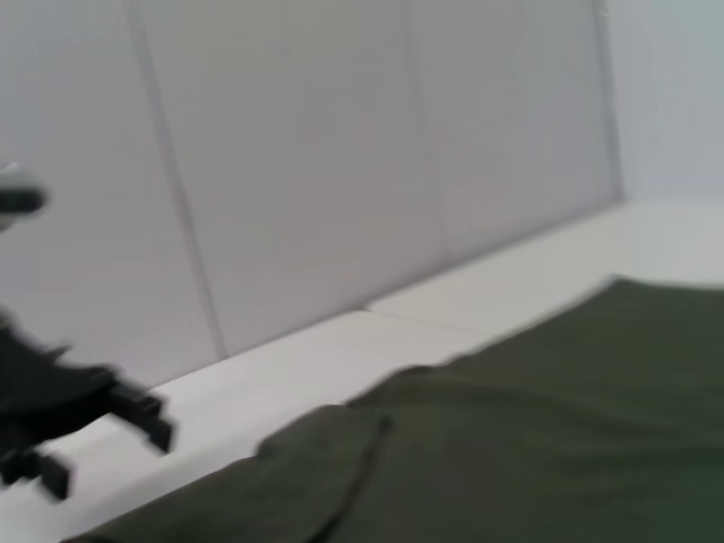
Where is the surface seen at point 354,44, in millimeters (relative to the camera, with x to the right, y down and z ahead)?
(-19, -309, 932)

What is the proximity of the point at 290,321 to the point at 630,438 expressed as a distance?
0.551 metres

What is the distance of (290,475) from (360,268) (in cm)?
49.7

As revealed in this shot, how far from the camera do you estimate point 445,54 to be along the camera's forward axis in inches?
40.03

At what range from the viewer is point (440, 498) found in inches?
17.45

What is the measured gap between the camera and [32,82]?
73.0cm

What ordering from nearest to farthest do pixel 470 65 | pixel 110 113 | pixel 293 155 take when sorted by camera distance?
pixel 110 113
pixel 293 155
pixel 470 65

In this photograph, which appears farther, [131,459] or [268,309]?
[268,309]

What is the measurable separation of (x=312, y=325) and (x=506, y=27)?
551 mm

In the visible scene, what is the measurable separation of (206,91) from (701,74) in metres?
0.739

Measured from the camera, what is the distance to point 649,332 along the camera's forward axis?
2.098ft

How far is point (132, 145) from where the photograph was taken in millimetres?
792

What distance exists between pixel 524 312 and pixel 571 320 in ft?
0.253

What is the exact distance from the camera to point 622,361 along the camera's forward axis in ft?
1.929

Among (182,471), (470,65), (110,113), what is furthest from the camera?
(470,65)

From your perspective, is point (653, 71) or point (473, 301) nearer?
point (473, 301)

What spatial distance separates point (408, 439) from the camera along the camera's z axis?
531mm

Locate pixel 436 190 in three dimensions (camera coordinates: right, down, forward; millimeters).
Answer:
(103, -126, 1045)

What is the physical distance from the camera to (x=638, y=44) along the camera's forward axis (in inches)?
43.90

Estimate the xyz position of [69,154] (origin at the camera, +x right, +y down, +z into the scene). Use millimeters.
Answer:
(-328, -130, 758)

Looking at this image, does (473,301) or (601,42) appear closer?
(473,301)

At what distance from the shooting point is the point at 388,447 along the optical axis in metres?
0.525

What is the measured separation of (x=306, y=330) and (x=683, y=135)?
684 millimetres
